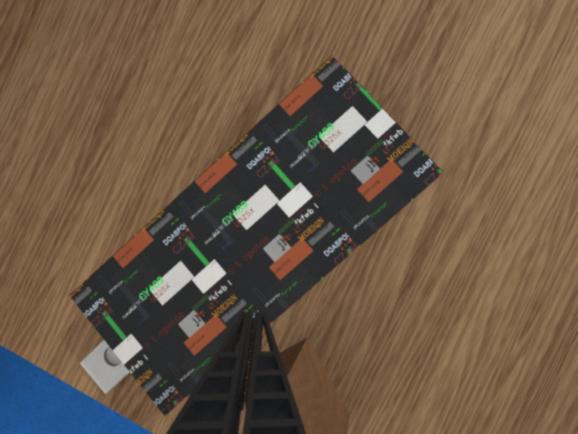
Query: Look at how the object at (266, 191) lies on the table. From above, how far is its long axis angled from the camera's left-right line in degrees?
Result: 42 deg
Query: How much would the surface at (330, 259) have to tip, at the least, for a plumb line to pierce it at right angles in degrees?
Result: 0 deg
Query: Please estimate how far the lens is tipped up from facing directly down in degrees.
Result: 4 deg
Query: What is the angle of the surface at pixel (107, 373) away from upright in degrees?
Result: 90 deg
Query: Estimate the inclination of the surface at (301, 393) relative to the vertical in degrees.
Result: 19 deg
